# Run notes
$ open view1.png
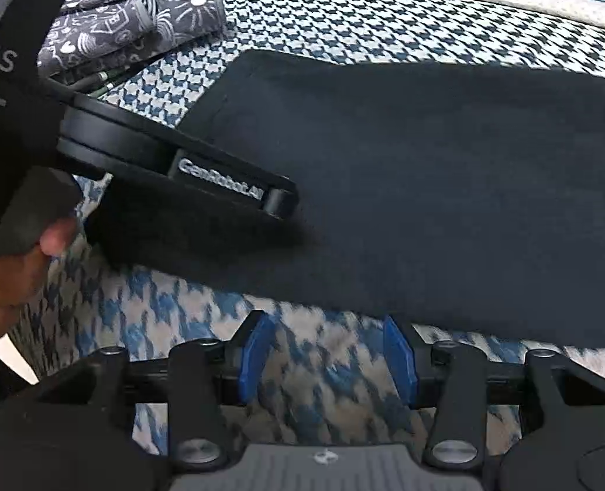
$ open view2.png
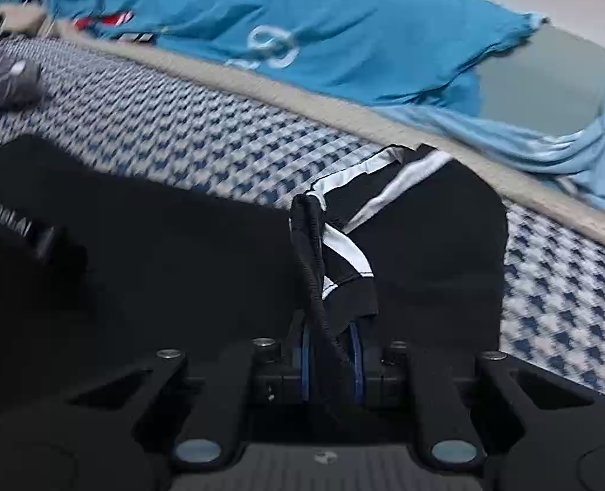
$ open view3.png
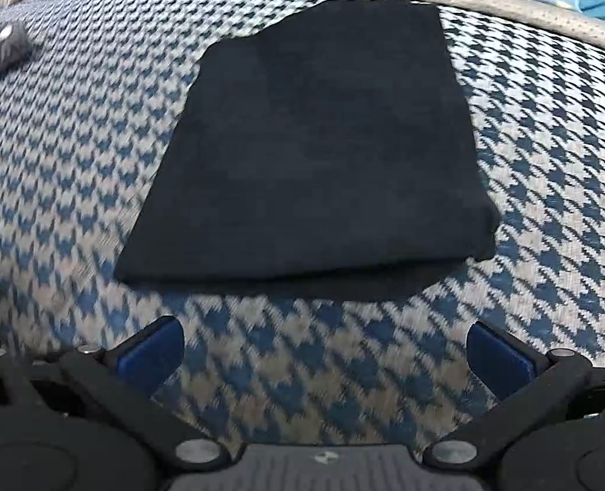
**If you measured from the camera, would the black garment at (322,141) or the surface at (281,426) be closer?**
surface at (281,426)

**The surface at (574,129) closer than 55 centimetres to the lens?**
yes

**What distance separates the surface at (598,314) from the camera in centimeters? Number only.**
18.4

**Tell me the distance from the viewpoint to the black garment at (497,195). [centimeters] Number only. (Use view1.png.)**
19.4

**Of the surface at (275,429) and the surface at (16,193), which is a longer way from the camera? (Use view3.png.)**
surface at (16,193)

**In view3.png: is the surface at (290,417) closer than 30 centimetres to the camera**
yes

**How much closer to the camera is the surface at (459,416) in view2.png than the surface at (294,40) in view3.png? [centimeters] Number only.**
20.8

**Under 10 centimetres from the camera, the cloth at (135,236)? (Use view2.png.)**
no

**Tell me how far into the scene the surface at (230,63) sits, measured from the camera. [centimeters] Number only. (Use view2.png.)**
50.0

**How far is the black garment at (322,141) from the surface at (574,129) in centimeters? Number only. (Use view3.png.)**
18.7

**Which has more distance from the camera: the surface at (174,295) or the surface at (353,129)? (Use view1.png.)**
surface at (353,129)

